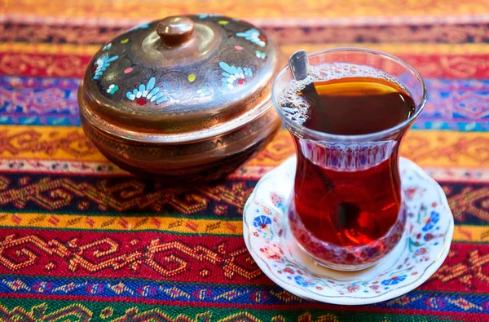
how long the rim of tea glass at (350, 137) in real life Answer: ~6.4 cm
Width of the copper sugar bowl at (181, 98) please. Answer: ~10.0 cm
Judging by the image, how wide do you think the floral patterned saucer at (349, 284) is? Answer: ~9.7 cm
